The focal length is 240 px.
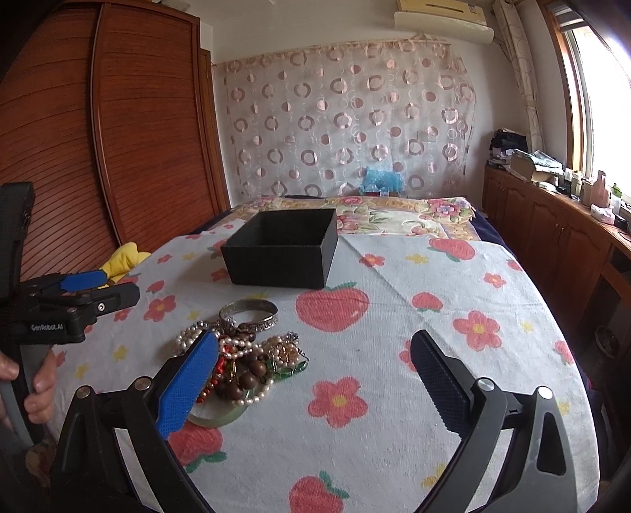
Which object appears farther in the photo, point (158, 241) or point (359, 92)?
point (359, 92)

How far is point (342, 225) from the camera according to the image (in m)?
1.175

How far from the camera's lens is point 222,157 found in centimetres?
213.9

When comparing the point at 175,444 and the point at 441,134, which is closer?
the point at 175,444

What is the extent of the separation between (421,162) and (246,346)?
6.882 ft

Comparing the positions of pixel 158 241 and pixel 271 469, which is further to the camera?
pixel 158 241

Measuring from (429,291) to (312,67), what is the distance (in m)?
2.161

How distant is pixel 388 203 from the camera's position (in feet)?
4.331

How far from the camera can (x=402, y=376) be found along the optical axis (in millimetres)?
173

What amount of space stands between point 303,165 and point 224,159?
32.32 inches

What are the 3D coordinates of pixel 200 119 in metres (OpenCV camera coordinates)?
(-0.653, -0.838, 1.095)

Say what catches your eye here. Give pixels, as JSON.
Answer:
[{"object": "silver bangle", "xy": [249, 314]}, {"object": "wooden wardrobe", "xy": [118, 138]}]

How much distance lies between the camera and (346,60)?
147.4 centimetres

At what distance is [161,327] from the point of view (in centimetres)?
24.4

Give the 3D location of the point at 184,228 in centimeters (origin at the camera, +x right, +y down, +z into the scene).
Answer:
(-67.9, -19.8, 113.2)

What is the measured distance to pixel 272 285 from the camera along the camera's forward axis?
0.972ft

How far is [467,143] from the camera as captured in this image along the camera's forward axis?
1575mm

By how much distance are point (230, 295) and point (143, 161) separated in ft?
3.137
